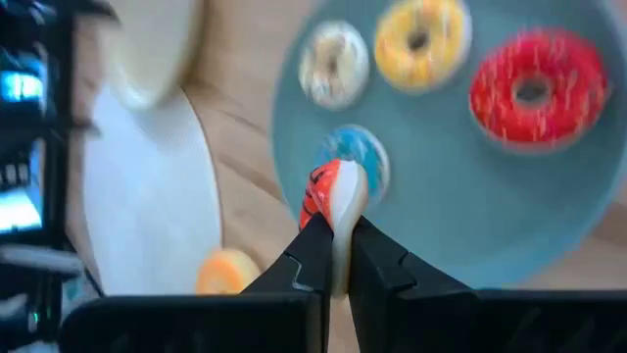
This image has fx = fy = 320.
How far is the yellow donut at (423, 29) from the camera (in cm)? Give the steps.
Physical size: about 4.7 cm
Edges: (375, 45), (469, 45)
Size in the image = 469 - 375 = 94 px
Distance = focal length * physical size / size in the image = 320 * 4.7 / 94 = 16.0 cm
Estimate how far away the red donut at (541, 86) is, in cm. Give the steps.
Physical size: about 4.9 cm
Edges: (508, 43), (572, 141)
Size in the image = sqrt((572 - 508)^2 + (141 - 43)^2) = 117 px
Distance = focal length * physical size / size in the image = 320 * 4.9 / 117 = 13.4 cm
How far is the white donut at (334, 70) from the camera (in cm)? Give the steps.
Physical size: about 4.8 cm
Edges: (319, 104), (351, 26)
Size in the image = sqrt((351 - 319)^2 + (104 - 26)^2) = 84 px
Distance = focal length * physical size / size in the image = 320 * 4.8 / 84 = 18.3 cm
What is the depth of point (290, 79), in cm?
21.4
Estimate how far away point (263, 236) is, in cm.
26.8
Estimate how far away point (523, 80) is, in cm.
13.4
